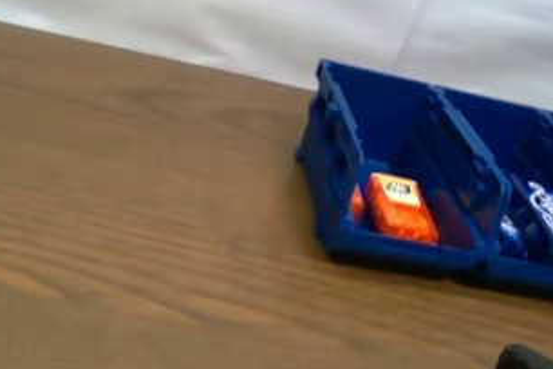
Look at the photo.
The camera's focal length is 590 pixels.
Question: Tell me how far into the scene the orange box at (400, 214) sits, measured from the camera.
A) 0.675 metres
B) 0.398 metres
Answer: B) 0.398 metres

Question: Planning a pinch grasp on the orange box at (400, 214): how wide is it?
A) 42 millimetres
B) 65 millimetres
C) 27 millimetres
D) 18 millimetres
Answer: A) 42 millimetres

